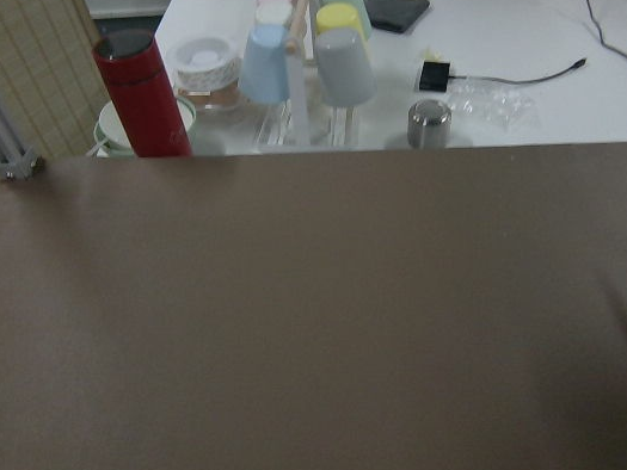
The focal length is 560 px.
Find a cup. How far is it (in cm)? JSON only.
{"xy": [345, 73], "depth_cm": 67.9}
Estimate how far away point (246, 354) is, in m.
0.429
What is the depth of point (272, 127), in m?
0.811
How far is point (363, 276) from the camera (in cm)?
47.8
